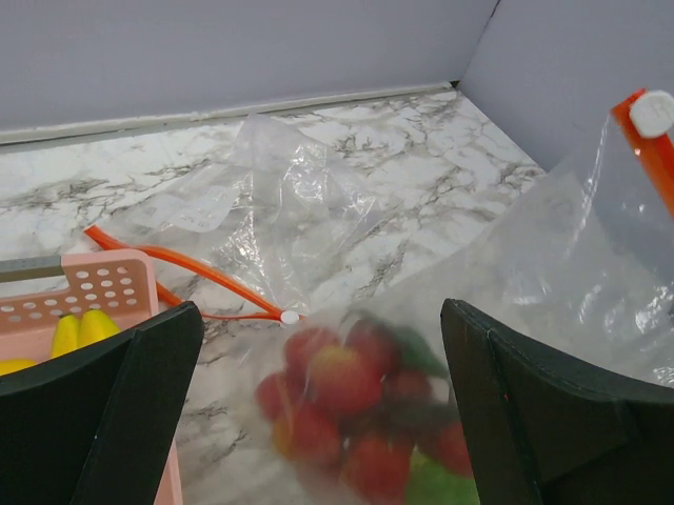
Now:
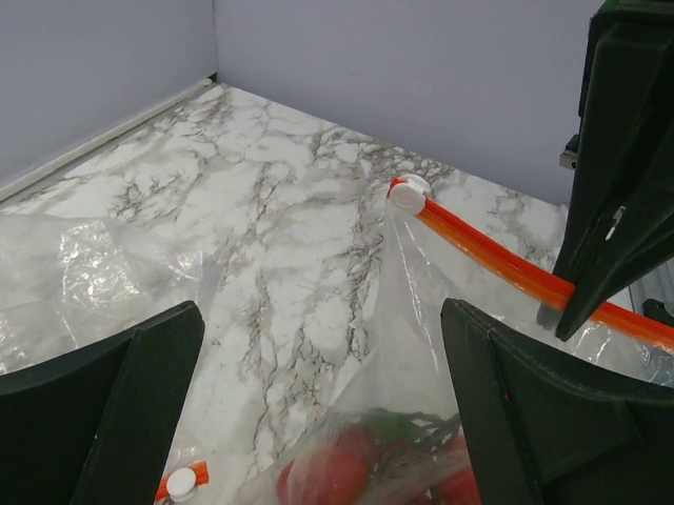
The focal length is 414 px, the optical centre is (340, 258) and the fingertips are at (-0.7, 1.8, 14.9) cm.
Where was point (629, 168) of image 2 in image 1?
out of view
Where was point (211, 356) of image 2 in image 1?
[341, 274]
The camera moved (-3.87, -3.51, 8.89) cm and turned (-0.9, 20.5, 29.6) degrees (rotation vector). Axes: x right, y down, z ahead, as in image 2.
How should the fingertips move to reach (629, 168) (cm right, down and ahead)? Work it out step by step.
Match in image 1: out of view, so can't triangulate
Depth ≈ 15.7 cm
Right of the camera = (x - centre x) × depth / focal length = (629 - 340) × 15.7 / 414 = 11.0 cm
Down from the camera = (y - centre y) × depth / focal length = (168 - 258) × 15.7 / 414 = -3.4 cm
Offset = (right, down, depth) - fingertips = (11.0, -3.4, 15.7) - (-0.7, 1.8, 14.9) = (11.7, -5.2, 0.8) cm
Would closing now pinch that exact spot? no
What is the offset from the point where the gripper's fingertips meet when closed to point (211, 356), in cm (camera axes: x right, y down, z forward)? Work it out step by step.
Match in image 1: (341, 274)
Lens distortion: small
Corrected for the turn = (341, 274) rotated by (0.9, -20.5, -29.6) degrees = (200, 305)
Shift in y = 305 - 356 = -51 px
Pixels from centre = 305 - 258 = 47 px
Depth = (focal length × move down - pixels from centre × move ahead) / shift = (414 × (-3.51) - 47 × 8.89) / (-51) = (-1453.14 - 417.83) / (-51) = -1870.97 / (-51) = 36.7 cm
Right of the camera ≈ -11.6 cm
Down from the camera ≈ 8.7 cm
Offset = (right, down, depth) - fingertips = (-11.6, 8.7, 36.7) - (-0.7, 1.8, 14.9) = (-10.9, 6.9, 21.8) cm
Would closing now pinch that exact spot? no
